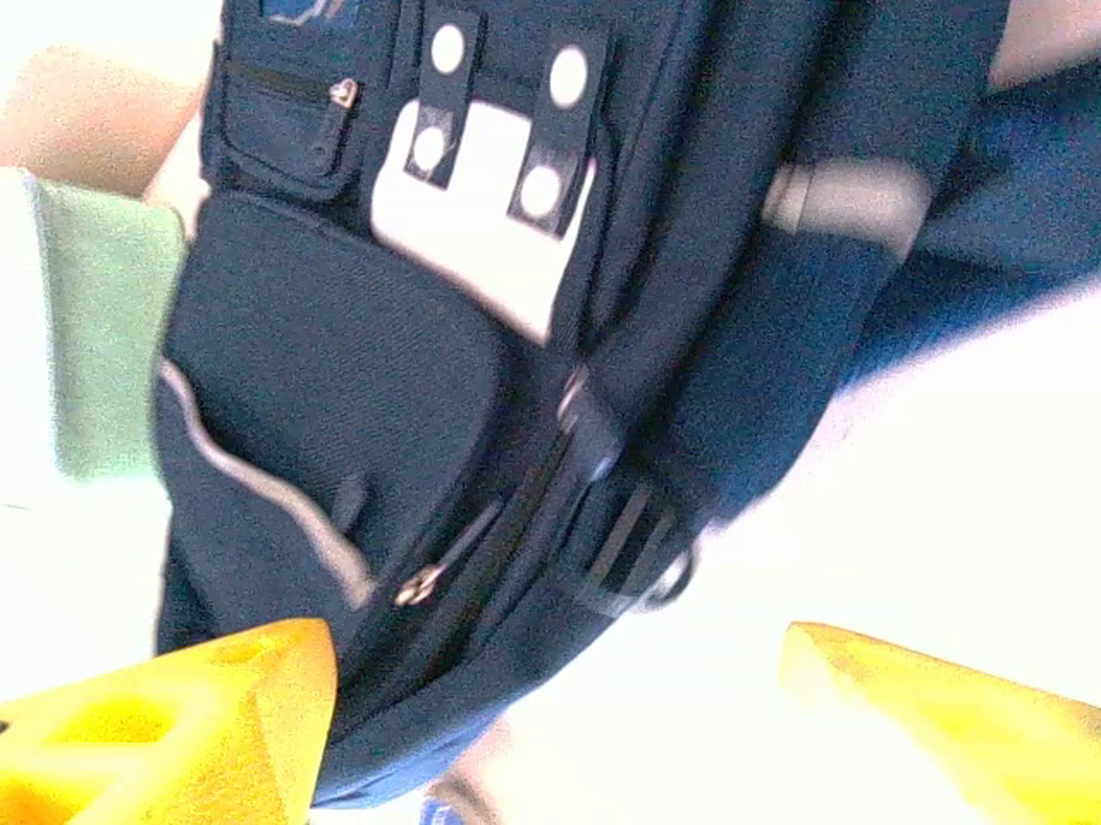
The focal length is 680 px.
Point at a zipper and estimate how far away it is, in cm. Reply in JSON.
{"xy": [338, 95], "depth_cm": 26.7}
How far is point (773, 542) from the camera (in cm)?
22.0
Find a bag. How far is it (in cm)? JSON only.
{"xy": [410, 468], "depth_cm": 22.6}
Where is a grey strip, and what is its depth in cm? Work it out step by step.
Pixel: (873, 201)
Edges: (774, 180), (923, 216)
Size in the image = √((923 - 774)² + (216 - 180)²) = 153 px
Actual size ≈ 3.5 cm
Distance = focal length · actual size / size in the image = 680 · 3.5 / 153 = 15.6 cm
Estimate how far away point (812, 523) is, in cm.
21.2
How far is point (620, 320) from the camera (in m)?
0.189
